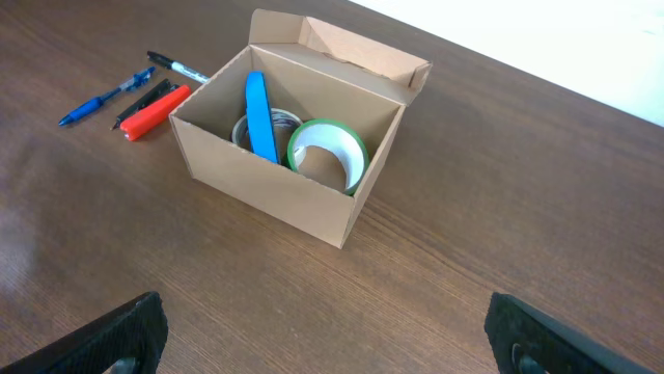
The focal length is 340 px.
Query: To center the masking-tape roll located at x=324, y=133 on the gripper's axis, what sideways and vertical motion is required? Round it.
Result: left by 1 cm, down by 3 cm
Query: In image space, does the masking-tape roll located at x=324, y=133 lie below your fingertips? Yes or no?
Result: no
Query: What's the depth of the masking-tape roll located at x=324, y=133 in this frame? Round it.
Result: around 38 cm
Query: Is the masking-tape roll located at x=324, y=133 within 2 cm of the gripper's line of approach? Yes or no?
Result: no
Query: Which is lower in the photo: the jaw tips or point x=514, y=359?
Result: point x=514, y=359
